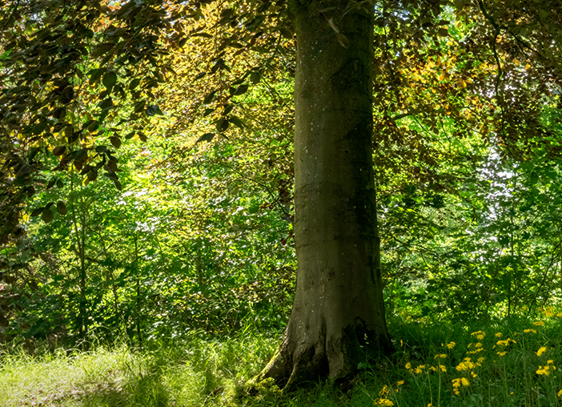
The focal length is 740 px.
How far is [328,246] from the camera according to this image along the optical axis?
574 cm

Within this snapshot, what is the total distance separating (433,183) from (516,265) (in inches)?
63.5

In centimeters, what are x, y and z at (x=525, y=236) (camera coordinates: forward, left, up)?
(863, -288, -39)

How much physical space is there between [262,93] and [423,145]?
2026 millimetres

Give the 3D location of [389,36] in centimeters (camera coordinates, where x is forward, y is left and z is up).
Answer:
(780, -116, 178)

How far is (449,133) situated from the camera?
11.1 metres

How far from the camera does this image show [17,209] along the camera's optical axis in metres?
4.08

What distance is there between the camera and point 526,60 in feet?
25.1

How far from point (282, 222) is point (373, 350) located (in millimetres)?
3490

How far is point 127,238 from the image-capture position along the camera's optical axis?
34.8 ft

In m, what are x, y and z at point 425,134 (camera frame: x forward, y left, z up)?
(10.00, -1.97, 0.95)

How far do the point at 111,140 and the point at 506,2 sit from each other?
14.4 feet

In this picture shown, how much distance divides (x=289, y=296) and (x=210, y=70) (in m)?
4.87

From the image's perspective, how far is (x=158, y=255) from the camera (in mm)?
10268

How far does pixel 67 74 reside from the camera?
13.7ft

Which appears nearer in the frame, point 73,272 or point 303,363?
point 303,363

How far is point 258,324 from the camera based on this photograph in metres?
8.90

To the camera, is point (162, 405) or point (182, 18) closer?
point (162, 405)

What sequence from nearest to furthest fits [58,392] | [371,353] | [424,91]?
[371,353] < [58,392] < [424,91]

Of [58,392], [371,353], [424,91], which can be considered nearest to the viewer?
[371,353]

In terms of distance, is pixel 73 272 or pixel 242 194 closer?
pixel 242 194

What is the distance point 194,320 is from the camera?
9465 millimetres

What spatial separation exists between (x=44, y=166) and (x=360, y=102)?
2.81 meters
